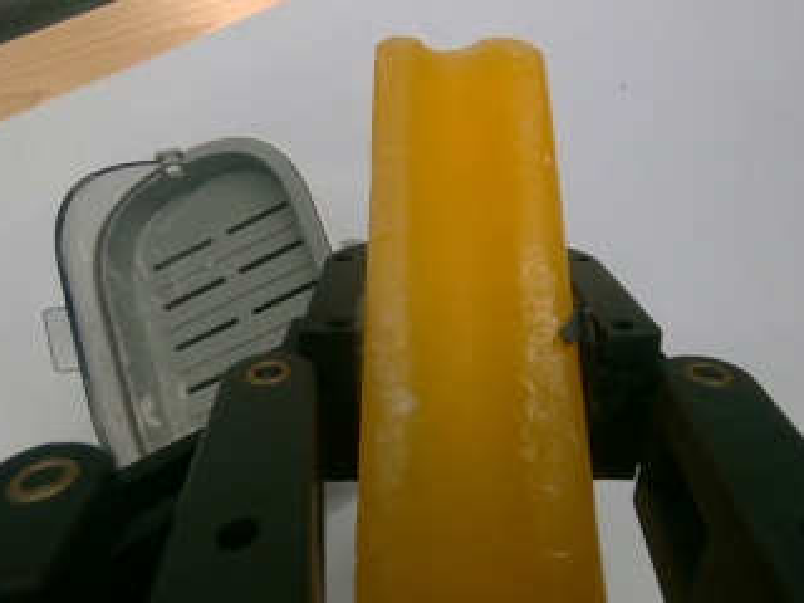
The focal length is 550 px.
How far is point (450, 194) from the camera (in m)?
0.088
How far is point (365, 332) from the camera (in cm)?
8.1
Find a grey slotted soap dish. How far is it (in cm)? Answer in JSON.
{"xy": [189, 272], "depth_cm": 19.9}
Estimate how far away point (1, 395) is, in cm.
21.0
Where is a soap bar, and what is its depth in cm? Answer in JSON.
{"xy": [476, 533], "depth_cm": 6.9}
